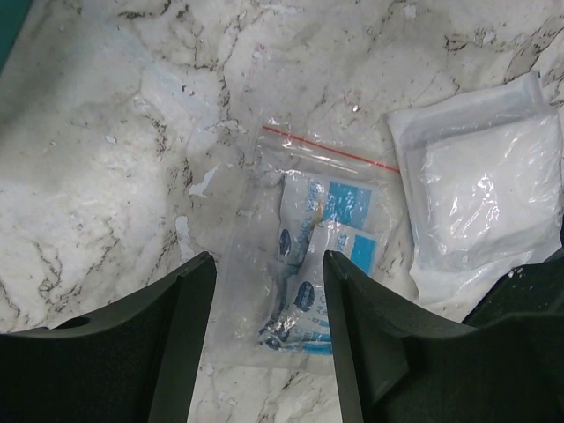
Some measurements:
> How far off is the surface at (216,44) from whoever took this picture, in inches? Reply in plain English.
The range from the camera to the surface at (216,44) is 6.0 inches.
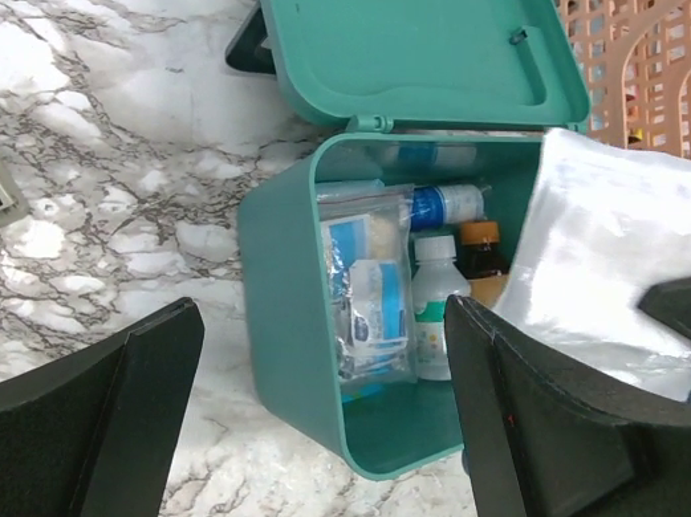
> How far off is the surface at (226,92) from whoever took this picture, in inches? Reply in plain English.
The range from the camera to the surface at (226,92) is 13.2 inches.
